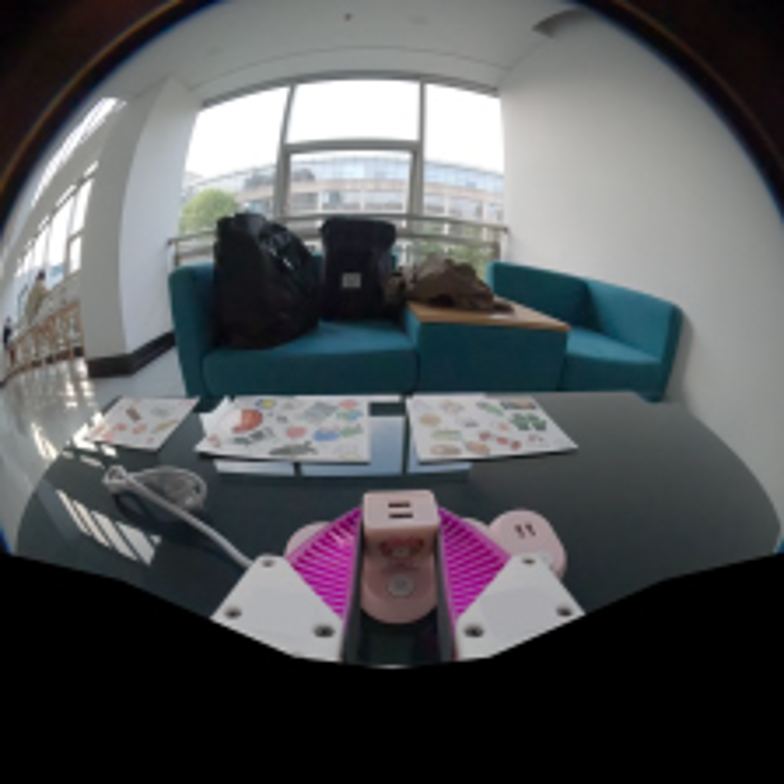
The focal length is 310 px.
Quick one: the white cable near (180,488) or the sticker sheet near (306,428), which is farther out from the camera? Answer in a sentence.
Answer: As for the sticker sheet near (306,428) and the white cable near (180,488), the farther away is the sticker sheet.
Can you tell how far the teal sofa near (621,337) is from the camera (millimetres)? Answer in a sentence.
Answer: The range from the camera to the teal sofa near (621,337) is 1152mm.
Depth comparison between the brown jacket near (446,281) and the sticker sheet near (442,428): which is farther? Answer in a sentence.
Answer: Measured from the camera, the farther of the brown jacket near (446,281) and the sticker sheet near (442,428) is the brown jacket.
